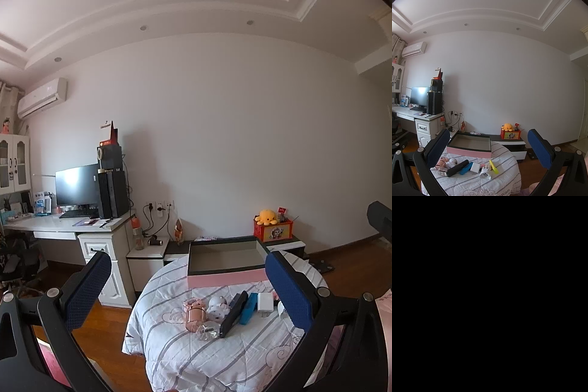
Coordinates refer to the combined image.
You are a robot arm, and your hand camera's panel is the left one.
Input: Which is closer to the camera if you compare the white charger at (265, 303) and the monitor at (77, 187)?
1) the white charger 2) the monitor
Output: 1) the white charger
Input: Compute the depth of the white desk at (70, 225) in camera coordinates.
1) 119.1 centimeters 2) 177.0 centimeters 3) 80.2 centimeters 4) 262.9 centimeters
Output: 1) 119.1 centimeters
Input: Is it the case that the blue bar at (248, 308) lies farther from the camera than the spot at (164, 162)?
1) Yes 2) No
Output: 2) No
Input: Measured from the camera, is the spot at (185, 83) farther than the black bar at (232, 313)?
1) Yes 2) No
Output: 1) Yes
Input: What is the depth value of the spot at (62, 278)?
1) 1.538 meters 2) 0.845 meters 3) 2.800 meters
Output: 1) 1.538 meters
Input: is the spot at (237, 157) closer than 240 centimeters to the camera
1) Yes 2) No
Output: 1) Yes
